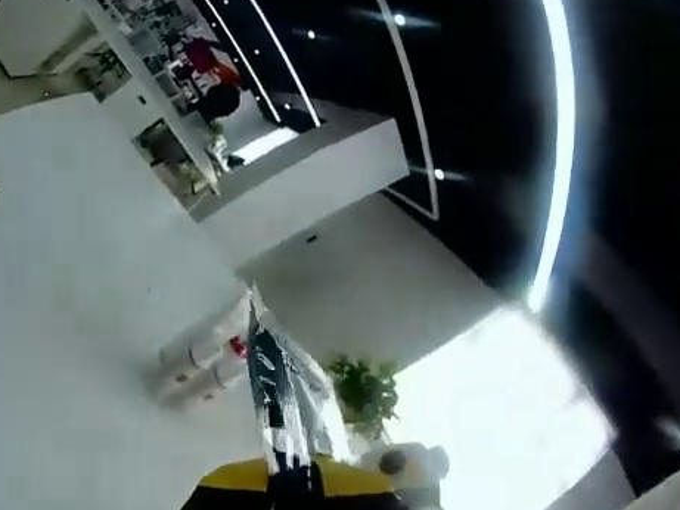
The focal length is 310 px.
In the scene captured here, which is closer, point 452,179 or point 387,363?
point 387,363

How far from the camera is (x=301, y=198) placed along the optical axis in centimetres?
288.6

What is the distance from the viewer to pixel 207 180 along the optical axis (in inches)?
86.62

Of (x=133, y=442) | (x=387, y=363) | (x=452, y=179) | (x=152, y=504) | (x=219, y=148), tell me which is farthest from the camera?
(x=219, y=148)

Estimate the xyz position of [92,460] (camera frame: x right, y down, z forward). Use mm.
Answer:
(-222, 175, 167)

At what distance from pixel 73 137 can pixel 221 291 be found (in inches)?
24.81

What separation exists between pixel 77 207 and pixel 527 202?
115.64 inches

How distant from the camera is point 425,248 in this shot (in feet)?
10.839

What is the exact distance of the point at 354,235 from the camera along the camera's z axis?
3642 millimetres

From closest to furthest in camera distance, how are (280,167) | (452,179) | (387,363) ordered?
(387,363)
(280,167)
(452,179)

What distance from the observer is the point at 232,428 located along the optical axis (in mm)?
463

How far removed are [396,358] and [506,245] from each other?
1.619 metres

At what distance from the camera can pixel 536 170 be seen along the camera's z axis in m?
2.161

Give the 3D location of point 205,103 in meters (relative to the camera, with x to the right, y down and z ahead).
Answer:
(-1.580, -2.009, 3.379)

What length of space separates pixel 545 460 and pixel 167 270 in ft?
9.022

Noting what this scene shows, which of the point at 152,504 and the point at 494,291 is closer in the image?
the point at 152,504

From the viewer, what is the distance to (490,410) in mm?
2090

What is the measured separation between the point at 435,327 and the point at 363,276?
93.0 centimetres

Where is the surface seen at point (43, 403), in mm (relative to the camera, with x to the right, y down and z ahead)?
(-256, 113, 154)

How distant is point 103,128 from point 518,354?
303.3 cm

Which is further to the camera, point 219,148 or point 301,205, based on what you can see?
point 219,148

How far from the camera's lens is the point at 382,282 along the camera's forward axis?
312.3 cm

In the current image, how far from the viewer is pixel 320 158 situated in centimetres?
275.0
